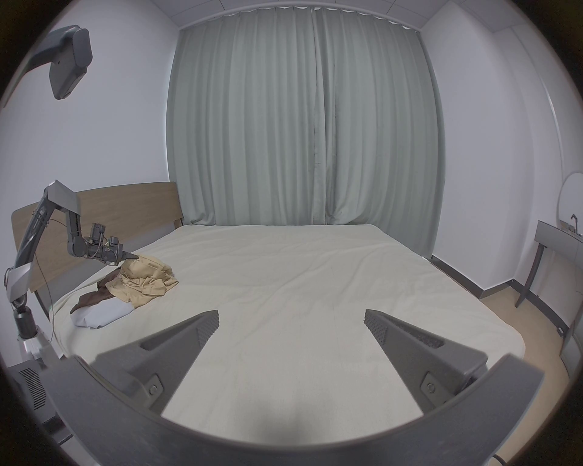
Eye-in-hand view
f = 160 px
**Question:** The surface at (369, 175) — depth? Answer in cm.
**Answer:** Approximately 126.6 centimetres

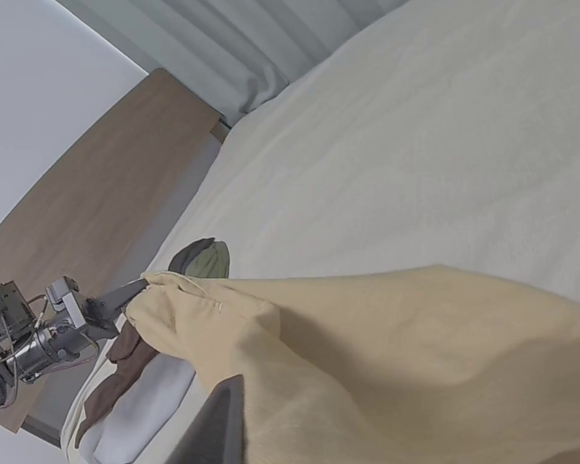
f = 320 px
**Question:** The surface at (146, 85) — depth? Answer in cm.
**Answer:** Approximately 122.4 centimetres

